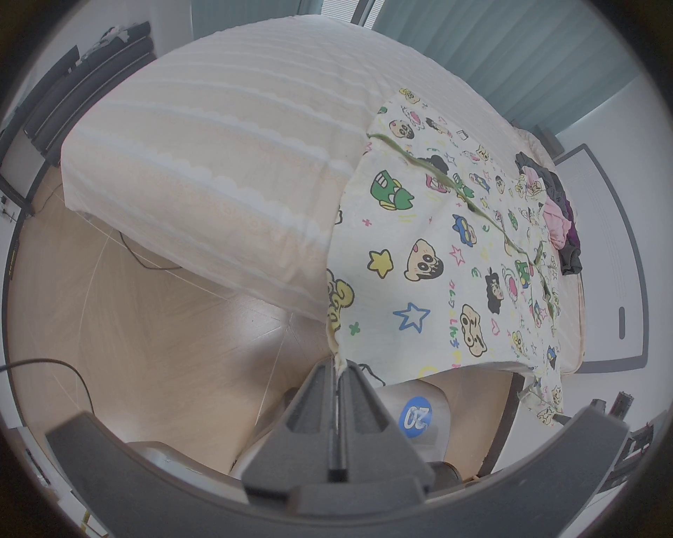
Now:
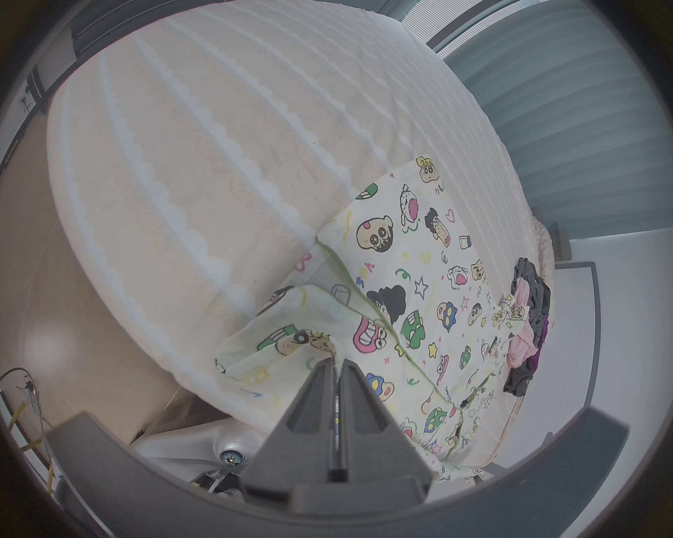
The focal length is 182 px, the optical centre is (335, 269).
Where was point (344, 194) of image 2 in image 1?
[369, 114]
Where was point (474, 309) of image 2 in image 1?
[498, 181]
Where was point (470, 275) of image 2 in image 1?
[479, 156]
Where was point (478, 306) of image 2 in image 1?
[499, 178]
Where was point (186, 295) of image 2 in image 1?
[302, 172]
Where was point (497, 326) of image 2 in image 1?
[524, 198]
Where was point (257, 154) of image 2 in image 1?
[306, 103]
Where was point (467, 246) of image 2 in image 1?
[466, 137]
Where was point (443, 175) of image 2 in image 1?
[422, 100]
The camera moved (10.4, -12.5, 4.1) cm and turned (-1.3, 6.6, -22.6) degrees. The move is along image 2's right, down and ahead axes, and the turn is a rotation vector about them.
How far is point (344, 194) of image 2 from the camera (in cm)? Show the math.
Match in image 1: (369, 114)
Lens distortion: too large to triangulate
Depth ≈ 18.5 cm
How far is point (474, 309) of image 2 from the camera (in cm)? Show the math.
Match in image 1: (498, 181)
Lens distortion: too large to triangulate
Depth ≈ 27.9 cm
